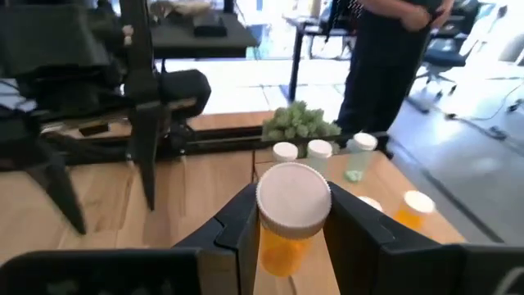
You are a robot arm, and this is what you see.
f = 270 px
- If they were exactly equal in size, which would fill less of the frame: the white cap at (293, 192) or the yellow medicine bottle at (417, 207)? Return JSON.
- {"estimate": "the yellow medicine bottle"}
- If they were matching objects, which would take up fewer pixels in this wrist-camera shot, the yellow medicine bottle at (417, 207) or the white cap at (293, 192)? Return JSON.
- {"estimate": "the yellow medicine bottle"}
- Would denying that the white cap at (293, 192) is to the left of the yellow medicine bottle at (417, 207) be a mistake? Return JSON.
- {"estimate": "yes"}
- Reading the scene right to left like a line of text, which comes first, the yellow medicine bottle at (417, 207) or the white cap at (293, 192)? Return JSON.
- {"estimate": "the yellow medicine bottle"}
